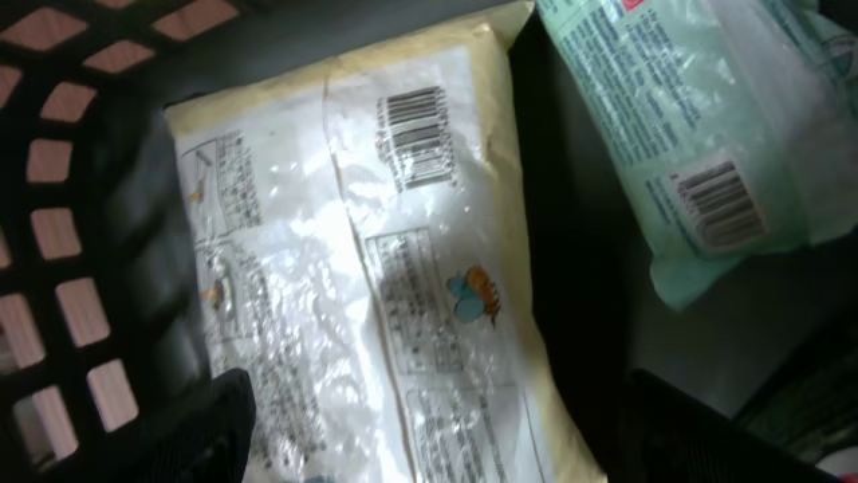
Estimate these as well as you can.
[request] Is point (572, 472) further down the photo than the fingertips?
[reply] Yes.
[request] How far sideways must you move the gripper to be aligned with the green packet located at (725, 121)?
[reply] 7.3 cm right, roughly.
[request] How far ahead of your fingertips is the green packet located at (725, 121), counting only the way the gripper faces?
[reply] Around 3.7 cm to go.
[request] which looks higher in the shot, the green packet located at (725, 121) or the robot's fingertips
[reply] In the shot, the green packet located at (725, 121) appears higher than the robot's fingertips.
